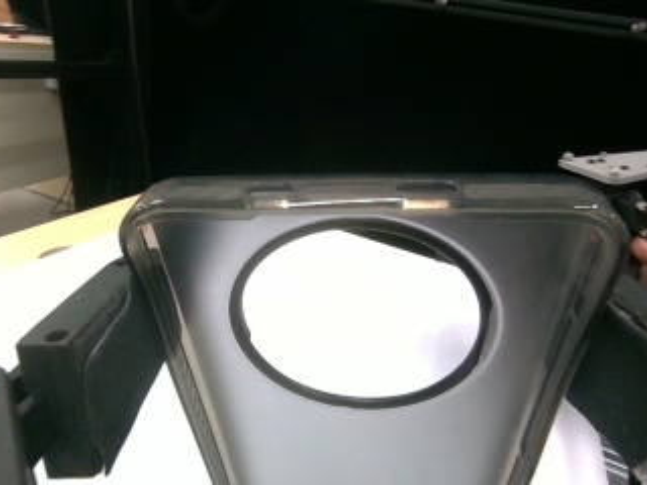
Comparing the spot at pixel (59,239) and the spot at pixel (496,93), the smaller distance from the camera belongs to the spot at pixel (59,239).
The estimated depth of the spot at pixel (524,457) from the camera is 9 cm.
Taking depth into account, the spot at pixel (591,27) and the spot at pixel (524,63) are 14 cm apart.
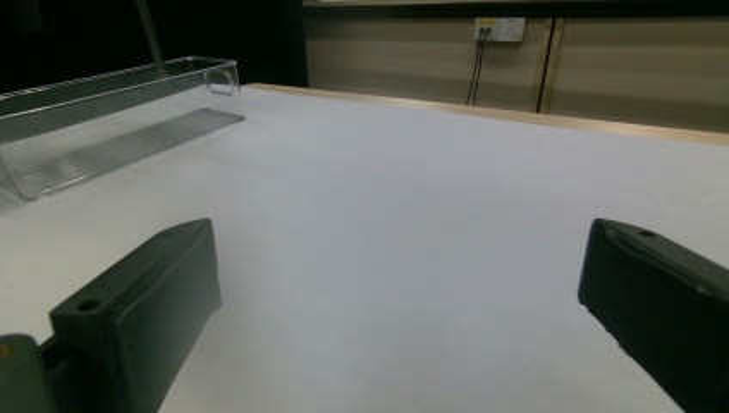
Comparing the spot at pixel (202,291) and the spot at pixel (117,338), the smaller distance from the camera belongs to the spot at pixel (117,338).
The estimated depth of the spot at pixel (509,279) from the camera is 21 cm.
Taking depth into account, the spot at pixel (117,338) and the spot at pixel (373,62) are 174 cm apart.
